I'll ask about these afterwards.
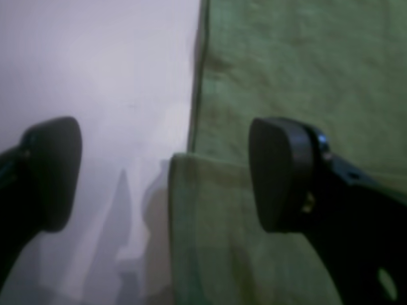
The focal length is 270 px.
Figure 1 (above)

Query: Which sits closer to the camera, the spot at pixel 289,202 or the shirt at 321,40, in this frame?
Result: spot at pixel 289,202
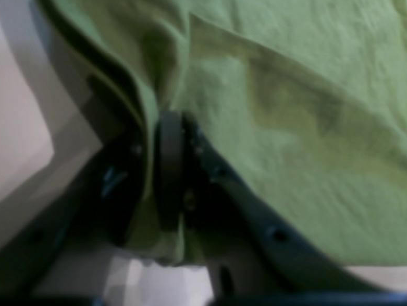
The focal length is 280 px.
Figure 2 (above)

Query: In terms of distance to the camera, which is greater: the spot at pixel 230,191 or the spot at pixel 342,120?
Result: spot at pixel 342,120
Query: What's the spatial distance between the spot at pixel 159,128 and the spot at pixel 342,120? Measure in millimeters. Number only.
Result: 141
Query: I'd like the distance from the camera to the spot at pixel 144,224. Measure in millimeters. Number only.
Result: 99
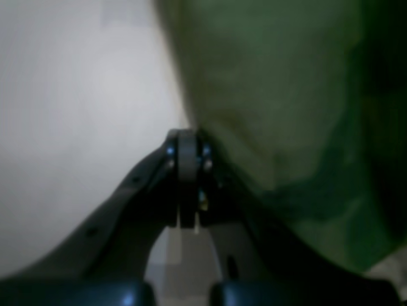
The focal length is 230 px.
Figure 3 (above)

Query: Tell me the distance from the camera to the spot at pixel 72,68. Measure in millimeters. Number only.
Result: 96
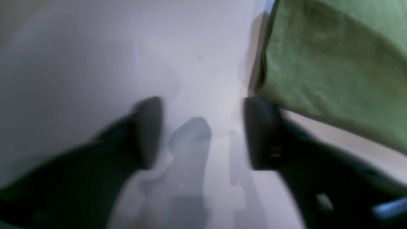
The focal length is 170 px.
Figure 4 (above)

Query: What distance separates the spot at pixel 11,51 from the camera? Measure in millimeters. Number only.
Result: 137
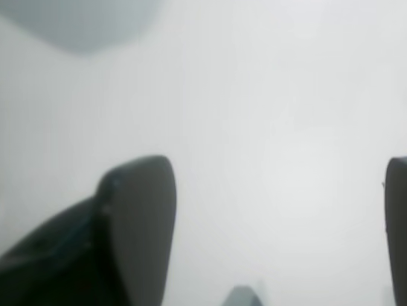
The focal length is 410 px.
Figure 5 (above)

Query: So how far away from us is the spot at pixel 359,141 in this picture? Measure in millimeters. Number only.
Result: 224
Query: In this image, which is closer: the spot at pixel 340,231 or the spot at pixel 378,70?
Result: spot at pixel 340,231
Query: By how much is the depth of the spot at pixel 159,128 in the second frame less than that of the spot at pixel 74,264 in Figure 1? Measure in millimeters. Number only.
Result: 62
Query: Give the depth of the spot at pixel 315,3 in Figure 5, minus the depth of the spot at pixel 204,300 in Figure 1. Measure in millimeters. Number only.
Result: 93
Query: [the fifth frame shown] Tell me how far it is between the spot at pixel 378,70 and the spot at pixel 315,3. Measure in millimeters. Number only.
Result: 58
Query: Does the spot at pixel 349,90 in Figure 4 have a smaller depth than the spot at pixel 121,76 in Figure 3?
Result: no
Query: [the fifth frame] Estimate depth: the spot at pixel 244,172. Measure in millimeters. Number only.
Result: 221
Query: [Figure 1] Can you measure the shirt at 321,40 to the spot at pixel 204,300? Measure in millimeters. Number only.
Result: 190
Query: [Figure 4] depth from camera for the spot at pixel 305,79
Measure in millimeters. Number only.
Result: 182
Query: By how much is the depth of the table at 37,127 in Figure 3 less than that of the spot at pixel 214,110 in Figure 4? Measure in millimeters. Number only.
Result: 61
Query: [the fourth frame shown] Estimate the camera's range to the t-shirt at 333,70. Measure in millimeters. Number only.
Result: 190
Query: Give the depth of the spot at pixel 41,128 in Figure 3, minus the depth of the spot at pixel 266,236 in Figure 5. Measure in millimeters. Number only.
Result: -109
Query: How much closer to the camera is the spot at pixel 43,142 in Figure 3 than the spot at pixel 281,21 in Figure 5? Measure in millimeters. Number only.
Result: 153
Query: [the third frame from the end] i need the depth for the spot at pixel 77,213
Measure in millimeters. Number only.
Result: 105
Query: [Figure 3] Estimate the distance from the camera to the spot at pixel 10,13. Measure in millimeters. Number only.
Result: 92
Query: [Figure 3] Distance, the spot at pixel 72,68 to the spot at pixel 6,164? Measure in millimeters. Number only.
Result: 56
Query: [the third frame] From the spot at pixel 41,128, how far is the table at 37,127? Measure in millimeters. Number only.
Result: 2
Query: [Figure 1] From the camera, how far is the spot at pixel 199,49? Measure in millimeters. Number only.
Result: 186
